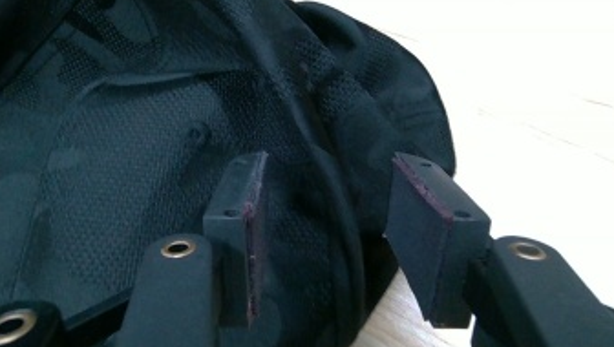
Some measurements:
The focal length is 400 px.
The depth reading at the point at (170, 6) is 5 inches.
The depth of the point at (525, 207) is 6 inches.
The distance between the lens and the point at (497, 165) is 7 inches.
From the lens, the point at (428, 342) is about 6 inches away.
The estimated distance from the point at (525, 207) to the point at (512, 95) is 2 inches.
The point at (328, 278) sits 4 inches from the camera.
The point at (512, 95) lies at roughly 7 inches from the camera.
